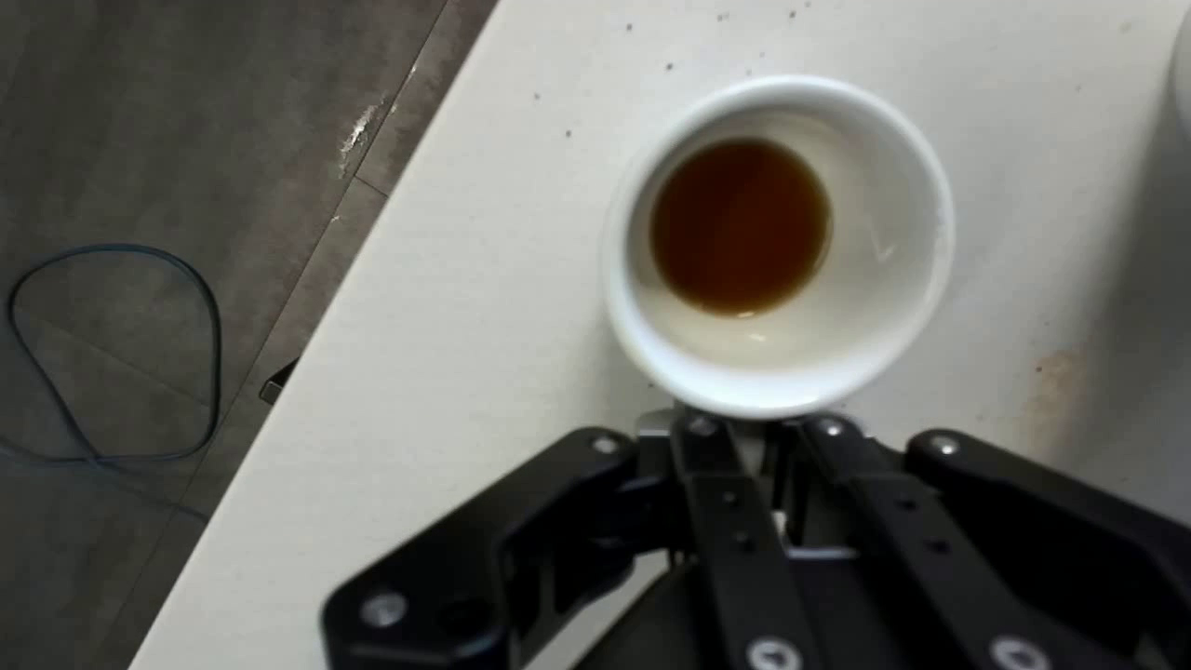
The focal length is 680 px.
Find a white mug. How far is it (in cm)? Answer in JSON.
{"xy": [767, 366], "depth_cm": 14.8}
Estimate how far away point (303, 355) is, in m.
0.180
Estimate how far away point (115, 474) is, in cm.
113.3
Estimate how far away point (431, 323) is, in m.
0.177
